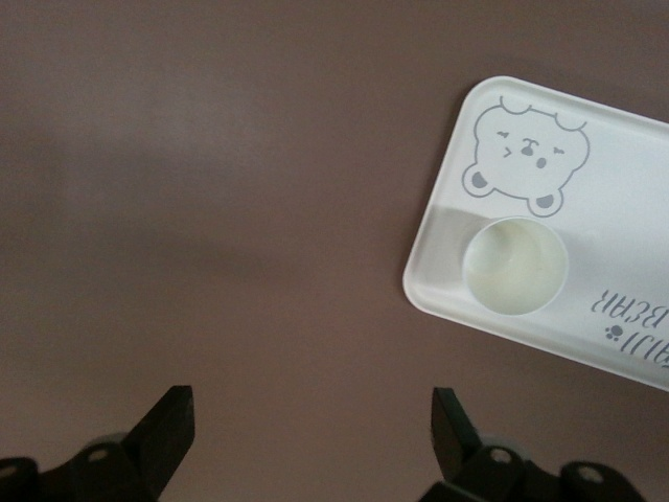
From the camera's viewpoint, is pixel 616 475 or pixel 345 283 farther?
pixel 345 283

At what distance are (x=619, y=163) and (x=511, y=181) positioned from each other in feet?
0.31

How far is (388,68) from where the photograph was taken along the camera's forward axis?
0.36 meters

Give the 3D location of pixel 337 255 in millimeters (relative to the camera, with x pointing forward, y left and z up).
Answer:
(399, 1, 0)

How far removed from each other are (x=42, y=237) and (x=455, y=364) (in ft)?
1.49

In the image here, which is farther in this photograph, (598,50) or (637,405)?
(637,405)

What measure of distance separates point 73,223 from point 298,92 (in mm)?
273

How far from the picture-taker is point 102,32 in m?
0.39

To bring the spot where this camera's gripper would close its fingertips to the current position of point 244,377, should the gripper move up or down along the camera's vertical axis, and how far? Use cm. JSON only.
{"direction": "down", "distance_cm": 6.7}

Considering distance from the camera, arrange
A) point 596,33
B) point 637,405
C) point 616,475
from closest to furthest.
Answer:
point 616,475, point 596,33, point 637,405

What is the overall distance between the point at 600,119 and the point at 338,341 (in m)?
0.32

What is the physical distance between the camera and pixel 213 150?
394mm

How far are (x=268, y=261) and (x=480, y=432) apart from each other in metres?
0.28

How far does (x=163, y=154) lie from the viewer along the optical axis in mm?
400

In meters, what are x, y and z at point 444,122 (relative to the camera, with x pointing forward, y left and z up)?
(0.368, -0.097, 0.121)

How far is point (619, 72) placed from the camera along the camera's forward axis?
346 mm

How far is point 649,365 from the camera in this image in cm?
38.4

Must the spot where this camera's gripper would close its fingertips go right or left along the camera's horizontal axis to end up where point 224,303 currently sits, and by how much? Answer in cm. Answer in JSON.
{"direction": "left", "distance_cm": 10.8}

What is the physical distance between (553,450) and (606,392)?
79 millimetres

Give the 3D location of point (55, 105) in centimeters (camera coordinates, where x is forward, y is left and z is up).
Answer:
(40.4, 28.3, 15.1)

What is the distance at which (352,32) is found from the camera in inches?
14.28

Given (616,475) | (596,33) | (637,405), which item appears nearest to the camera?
(616,475)

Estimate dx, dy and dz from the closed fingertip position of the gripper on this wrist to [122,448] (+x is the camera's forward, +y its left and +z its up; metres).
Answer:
(-0.051, 0.051, 0.008)

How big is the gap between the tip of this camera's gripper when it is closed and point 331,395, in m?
0.27

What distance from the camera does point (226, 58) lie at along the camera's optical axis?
37.8 cm

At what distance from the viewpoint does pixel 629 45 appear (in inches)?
13.46

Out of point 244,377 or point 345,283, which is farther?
point 244,377
